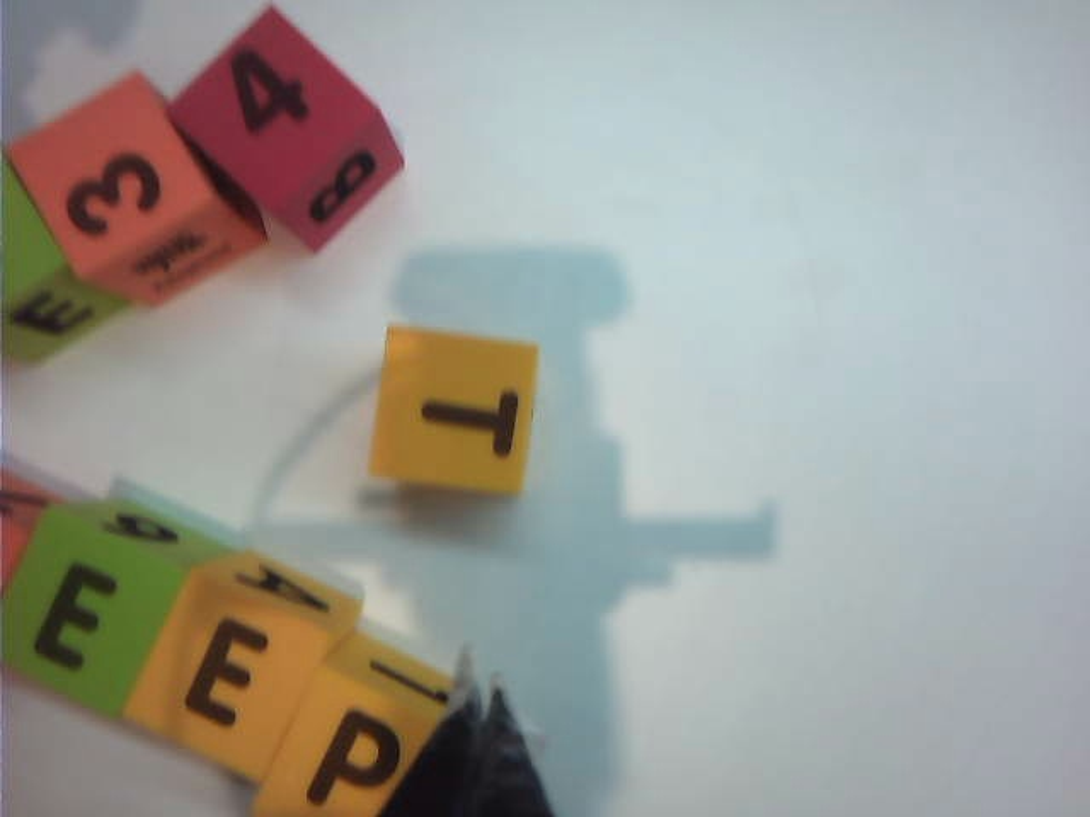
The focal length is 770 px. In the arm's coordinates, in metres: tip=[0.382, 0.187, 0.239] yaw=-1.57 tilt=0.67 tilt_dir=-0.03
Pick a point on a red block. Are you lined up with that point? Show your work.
Red block: at (275, 111)
Spot straight below the gripper: (524, 567)
Error right in the picture ≈ -0.084 m
Error up in the picture ≈ 0.150 m
Picture right, in the arm's axes = (cos(yaw), sin(yaw)) = (cos(-1.57), sin(-1.57)) = (0.001, -1.000)
Picture up, in the arm's axes = (-sin(yaw), cos(yaw)) = (1.000, 0.001)
Move = error right × picture right + error up × picture up = -0.084 × (0.001, -1.000) + 0.150 × (1.000, 0.001) = (0.150, 0.084) m
Target = tip + move = (0.382, 0.187) + (0.150, 0.084) = (0.532, 0.271) m
Distance to move = √(0.150² + 0.084²) = 0.172 m
Lined up (within 0.02 m)? 0.172 ≥ 0.02, so no
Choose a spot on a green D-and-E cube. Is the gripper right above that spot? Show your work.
Green D-and-E cube: at (104, 569)
Spot straight below the gripper: (524, 567)
Error right in the picture ≈ -0.132 m
Error up in the picture ≈ 0.001 m
Picture right, in the arm's axes = (cos(yaw), sin(yaw)) = (cos(-1.57), sin(-1.57)) = (0.001, -1.000)
Picture up, in the arm's axes = (-sin(yaw), cos(yaw)) = (1.000, 0.001)
Move = error right × picture right + error up × picture up = -0.132 × (0.001, -1.000) + 0.001 × (1.000, 0.001) = (0.001, 0.132) m
Target = tip + move = (0.382, 0.187) + (0.001, 0.132) = (0.383, 0.319) m
Distance to move = √(0.001² + 0.132²) = 0.132 m
Lined up (within 0.02 m)? 0.132 ≥ 0.02, so no
